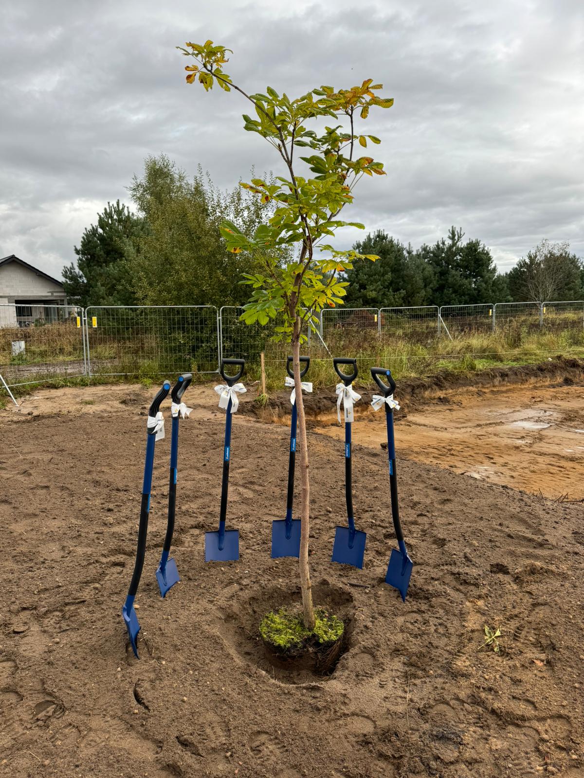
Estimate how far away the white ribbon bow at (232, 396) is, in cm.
358.0
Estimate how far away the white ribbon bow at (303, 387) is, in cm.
335.1
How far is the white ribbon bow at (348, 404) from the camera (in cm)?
344.7
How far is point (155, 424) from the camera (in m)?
2.68
